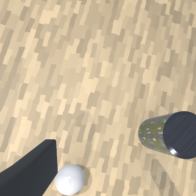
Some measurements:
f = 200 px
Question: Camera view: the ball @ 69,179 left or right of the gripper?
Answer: Left.

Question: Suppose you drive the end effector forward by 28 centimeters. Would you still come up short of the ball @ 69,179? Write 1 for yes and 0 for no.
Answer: 0

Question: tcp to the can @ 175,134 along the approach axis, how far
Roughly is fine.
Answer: About 10 centimeters.

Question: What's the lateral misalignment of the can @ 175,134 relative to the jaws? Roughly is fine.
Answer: 4 centimeters to the right.

